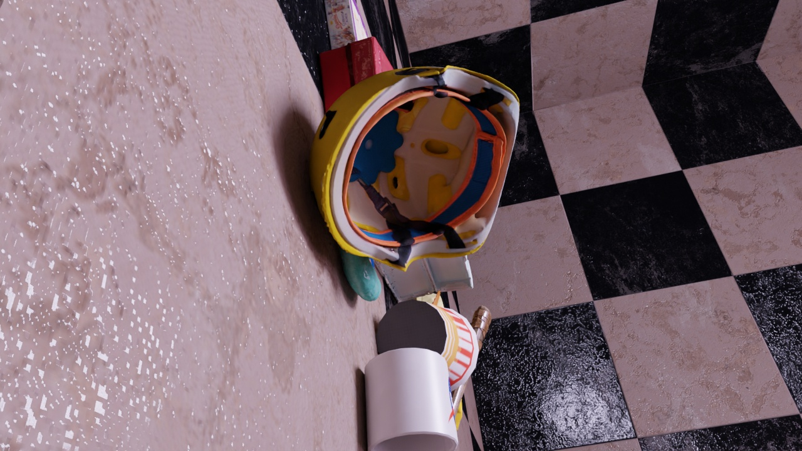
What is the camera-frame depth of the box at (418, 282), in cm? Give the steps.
Edges: (385, 282), (472, 274)
Physical size parallel to the image plane ≈ 13.4 cm
Size in pixels = √((472 - 385)² + (282 - 274)²) = 87 px
Focal length ≈ 570 px
Distance from the camera = focal length · physical size / size in pixels = 570 · 13.4 / 87 = 87.8 cm
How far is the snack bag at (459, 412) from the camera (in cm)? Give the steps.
Edges: (419, 296), (459, 428)
Physical size parallel to the image plane ≈ 25.8 cm
Size in pixels = √((459 - 419)² + (428 - 296)²) = 138 px
Distance from the camera = focal length · physical size / size in pixels = 570 · 25.8 / 138 = 106.6 cm
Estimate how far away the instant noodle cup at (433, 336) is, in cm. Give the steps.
Edges: (382, 318), (476, 365)
Physical size parallel to the image plane ≈ 14.2 cm
Size in pixels = √((476 - 382)² + (365 - 318)²) = 105 px
Distance from the camera = focal length · physical size / size in pixels = 570 · 14.2 / 105 = 77.1 cm
